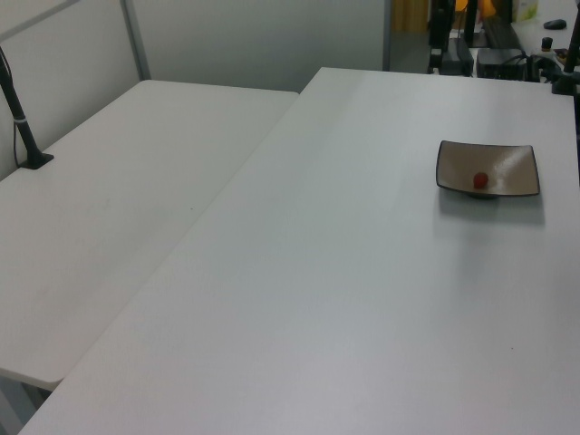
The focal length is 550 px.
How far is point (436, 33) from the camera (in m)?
0.974
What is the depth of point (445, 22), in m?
0.929
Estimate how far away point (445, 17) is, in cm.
92.6
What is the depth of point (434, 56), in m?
0.979
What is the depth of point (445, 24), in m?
0.931
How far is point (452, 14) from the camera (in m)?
0.963
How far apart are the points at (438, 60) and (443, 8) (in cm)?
8.6
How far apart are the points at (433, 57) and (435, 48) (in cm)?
1.7
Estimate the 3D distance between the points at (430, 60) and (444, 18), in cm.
8.3
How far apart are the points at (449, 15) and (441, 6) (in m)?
0.027
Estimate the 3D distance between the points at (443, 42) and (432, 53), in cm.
3.7
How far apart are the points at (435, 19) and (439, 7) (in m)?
0.032
